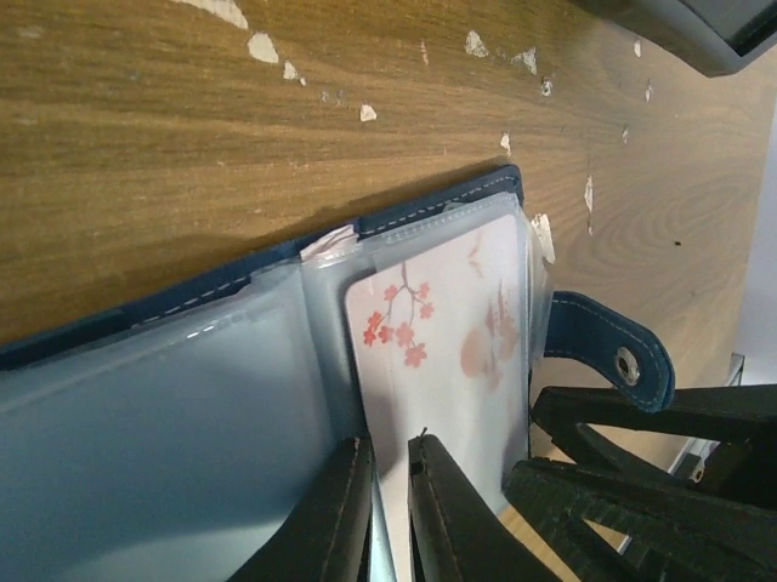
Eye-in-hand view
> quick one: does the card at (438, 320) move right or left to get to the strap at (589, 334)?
right
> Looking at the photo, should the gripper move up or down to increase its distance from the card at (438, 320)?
down
